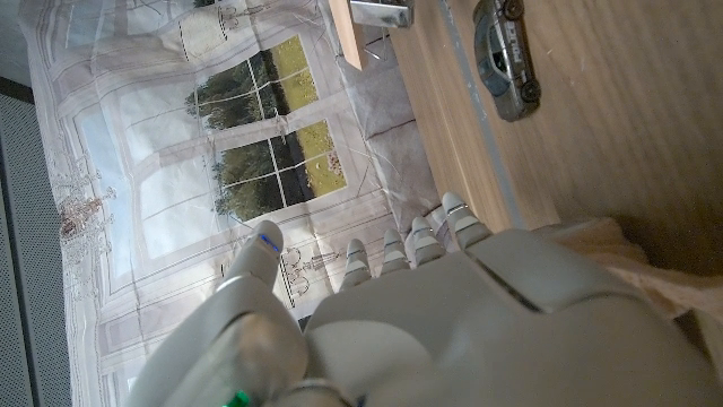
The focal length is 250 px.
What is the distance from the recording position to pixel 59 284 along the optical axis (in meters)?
0.585

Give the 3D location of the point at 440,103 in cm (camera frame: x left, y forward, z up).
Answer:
(-11.2, 33.7, 13.1)

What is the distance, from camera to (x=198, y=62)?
1.930 ft

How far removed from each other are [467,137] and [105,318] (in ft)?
2.487

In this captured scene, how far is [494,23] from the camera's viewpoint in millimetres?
153

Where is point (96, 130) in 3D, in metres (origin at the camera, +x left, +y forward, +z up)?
(0.584, 0.565, 0.163)

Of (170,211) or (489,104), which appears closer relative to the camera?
(489,104)

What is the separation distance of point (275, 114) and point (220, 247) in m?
0.273

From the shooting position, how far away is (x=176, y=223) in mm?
485

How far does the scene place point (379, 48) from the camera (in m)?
0.538

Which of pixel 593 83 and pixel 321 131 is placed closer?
pixel 593 83

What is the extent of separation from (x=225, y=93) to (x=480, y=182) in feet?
1.811

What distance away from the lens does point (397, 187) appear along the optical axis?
1.625 ft

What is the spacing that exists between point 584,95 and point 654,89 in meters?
0.031

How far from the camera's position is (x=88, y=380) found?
52.6 centimetres

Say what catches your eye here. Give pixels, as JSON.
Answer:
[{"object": "arm wrap", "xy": [633, 262]}]

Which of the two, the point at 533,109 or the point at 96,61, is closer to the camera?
the point at 533,109

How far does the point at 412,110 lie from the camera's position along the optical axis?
0.515 m
